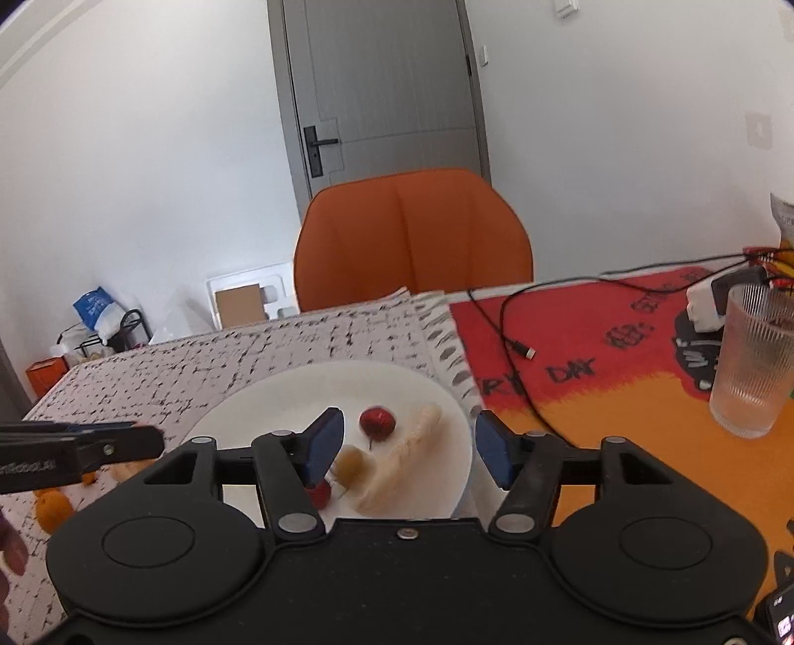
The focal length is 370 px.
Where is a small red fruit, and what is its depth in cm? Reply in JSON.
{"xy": [376, 421], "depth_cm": 24.8}
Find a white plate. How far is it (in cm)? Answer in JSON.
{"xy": [285, 402], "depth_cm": 28.5}
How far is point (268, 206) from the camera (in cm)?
153.4
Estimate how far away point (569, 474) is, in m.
0.08
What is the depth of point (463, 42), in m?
1.30
